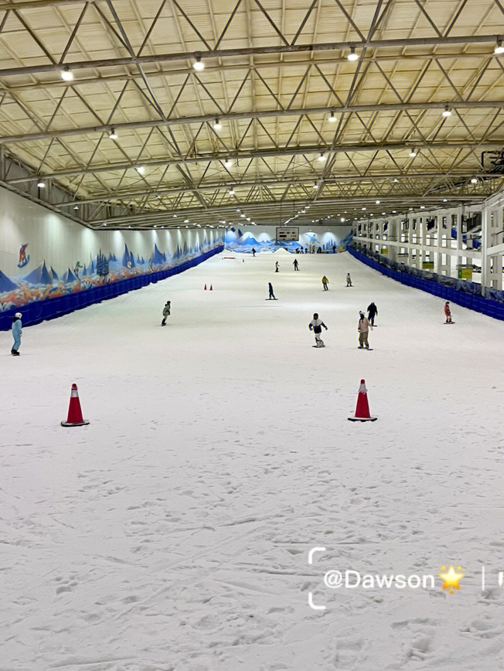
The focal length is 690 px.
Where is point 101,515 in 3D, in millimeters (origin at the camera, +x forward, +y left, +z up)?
(7212, 1569, -1881)

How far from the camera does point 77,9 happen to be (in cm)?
1789

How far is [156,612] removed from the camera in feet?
16.6

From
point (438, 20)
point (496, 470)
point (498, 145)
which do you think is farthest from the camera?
point (498, 145)

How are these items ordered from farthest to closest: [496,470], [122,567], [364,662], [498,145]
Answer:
[498,145] > [496,470] > [122,567] > [364,662]

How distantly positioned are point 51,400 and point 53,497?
6707 millimetres

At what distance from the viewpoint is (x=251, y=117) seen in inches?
894

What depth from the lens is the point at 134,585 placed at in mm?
5524

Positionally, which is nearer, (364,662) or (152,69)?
(364,662)

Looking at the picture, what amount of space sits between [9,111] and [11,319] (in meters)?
9.21

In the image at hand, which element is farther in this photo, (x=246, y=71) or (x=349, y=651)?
(x=246, y=71)

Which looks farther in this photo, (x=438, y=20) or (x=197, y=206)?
(x=197, y=206)

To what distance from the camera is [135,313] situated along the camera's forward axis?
122ft

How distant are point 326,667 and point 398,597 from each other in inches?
45.5

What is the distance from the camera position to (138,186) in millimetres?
43464

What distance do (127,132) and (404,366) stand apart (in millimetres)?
18173

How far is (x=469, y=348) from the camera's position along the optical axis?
75.5 ft

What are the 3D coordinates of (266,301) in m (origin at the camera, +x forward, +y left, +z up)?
(42.47, -0.92, 2.08)

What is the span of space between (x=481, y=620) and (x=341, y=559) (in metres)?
1.39

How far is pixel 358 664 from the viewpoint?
171 inches

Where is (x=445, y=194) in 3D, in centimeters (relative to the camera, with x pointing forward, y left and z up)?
(4566, -1290, 940)

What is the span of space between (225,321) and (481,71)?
50.7ft

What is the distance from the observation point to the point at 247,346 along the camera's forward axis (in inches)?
931
